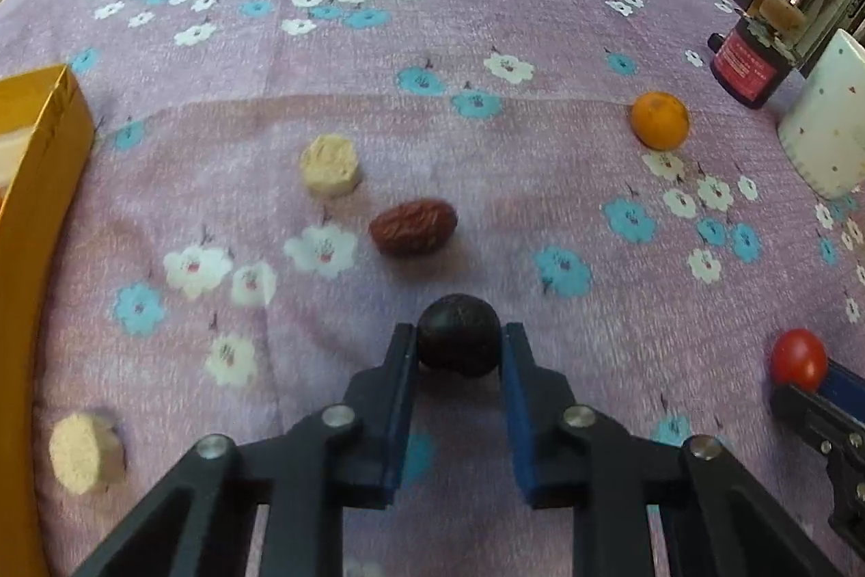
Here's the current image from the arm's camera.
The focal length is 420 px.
Prompt: Do you know how wide the wrinkled black round fruit seen at [456, 329] is?
(A) 108 mm
(B) 65 mm
(C) 39 mm
(D) 23 mm
Response: D

Prompt: Checking: how far is the wrinkled black round fruit seen at [456, 329] from my camera right now?
(A) 33 mm
(B) 18 mm
(C) 114 mm
(D) 62 mm
Response: C

